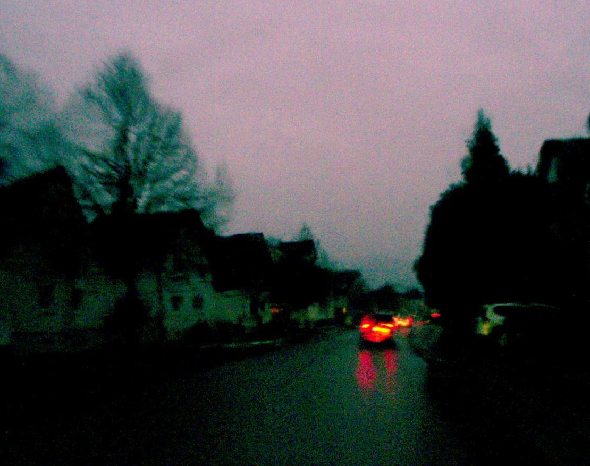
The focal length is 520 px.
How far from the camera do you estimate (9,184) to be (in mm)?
10428

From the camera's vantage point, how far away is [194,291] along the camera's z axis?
41.6m

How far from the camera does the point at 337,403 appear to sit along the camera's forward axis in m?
8.11

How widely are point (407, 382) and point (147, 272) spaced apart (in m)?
29.9

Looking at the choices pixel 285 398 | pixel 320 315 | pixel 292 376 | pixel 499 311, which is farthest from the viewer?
pixel 320 315

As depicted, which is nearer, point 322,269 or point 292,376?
point 292,376

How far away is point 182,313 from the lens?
39292mm

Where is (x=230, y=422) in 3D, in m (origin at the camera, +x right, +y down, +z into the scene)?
(-0.90, 2.64, 7.07)

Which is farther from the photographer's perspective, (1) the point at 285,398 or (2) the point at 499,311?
(2) the point at 499,311

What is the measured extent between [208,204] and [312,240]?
32.4 m

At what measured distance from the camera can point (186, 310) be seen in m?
39.9

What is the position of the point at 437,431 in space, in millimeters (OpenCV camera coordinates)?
(1774, 2435, 6031)

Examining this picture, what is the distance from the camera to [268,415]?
7.55 meters

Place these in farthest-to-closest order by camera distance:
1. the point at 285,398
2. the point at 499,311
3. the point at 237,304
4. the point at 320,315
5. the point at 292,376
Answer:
the point at 320,315, the point at 237,304, the point at 499,311, the point at 292,376, the point at 285,398

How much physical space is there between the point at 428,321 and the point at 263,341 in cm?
3838

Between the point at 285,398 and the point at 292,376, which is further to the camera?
the point at 292,376

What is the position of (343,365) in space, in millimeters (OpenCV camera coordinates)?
(1372, 3718, 14230)

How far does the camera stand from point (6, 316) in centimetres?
2335

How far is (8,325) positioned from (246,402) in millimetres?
15913

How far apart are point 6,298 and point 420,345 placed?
1804 cm

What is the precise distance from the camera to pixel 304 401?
28.3ft

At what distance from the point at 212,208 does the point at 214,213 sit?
1983mm

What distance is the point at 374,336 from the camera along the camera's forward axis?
24514 millimetres
